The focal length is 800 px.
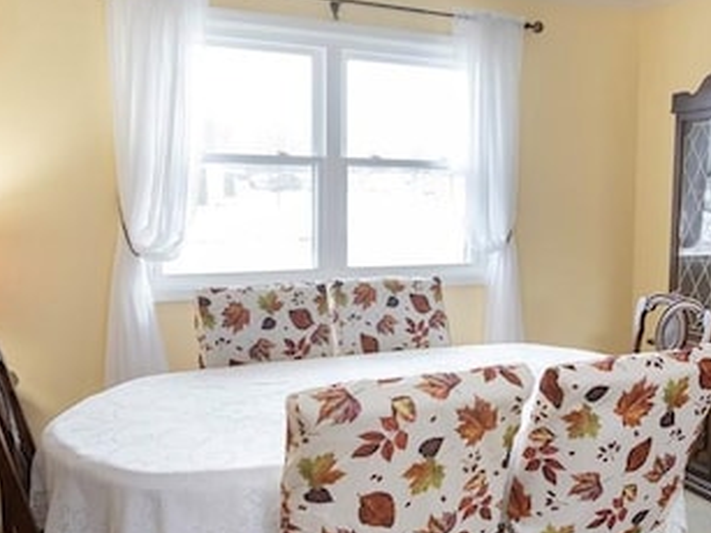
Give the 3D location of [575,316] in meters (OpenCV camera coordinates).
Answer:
(1.23, 0.28, 4.32)

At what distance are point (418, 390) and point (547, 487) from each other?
0.45 m

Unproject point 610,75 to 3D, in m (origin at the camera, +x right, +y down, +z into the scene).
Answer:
(1.40, -1.05, 4.31)

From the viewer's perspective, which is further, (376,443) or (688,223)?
(688,223)

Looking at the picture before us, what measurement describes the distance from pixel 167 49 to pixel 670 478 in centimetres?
258

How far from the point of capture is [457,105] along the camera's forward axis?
13.0ft

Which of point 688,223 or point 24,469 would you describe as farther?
point 688,223

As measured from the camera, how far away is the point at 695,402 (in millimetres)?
1786

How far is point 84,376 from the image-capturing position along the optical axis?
11.4ft

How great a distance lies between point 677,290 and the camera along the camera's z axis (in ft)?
12.0

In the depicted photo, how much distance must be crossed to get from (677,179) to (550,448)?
7.78 ft

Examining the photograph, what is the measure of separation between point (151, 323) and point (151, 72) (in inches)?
39.9

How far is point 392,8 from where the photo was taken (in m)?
3.84

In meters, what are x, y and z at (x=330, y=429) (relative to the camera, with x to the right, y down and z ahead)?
(-0.04, 0.31, 1.51)

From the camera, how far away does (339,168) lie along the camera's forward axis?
3833mm

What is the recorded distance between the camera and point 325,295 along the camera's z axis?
311cm

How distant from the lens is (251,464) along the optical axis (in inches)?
71.0

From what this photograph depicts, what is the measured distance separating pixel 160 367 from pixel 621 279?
2525mm

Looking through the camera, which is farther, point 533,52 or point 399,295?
point 533,52

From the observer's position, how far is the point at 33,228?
11.1ft

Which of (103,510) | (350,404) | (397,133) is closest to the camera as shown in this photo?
(350,404)

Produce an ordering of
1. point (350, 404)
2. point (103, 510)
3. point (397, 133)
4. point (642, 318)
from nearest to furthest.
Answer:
point (350, 404), point (103, 510), point (642, 318), point (397, 133)

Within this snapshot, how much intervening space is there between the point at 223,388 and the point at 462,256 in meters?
1.89
